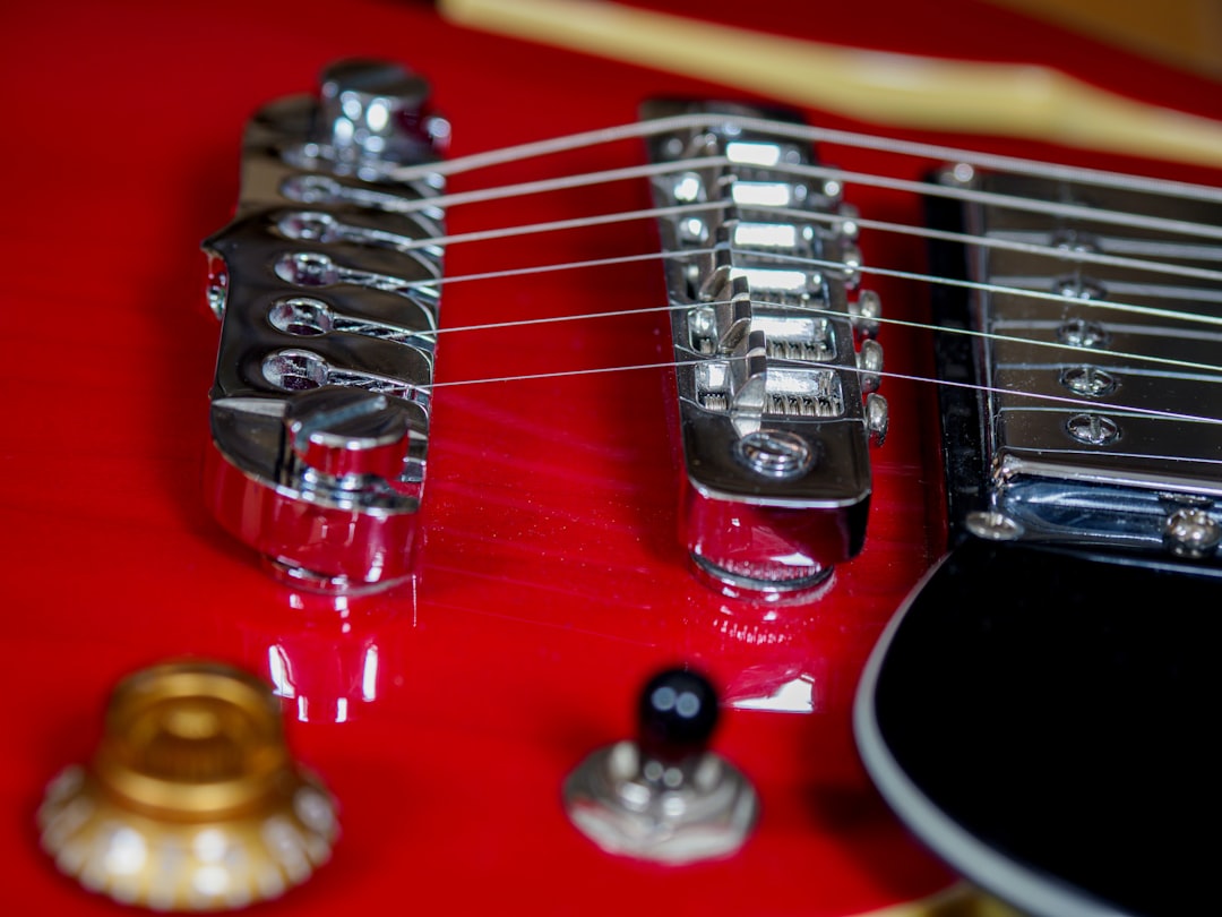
- Depth of the chrome hardware located at (x=329, y=332) from the viewer? Answer in inches. Leave out the unit.
= 13.4
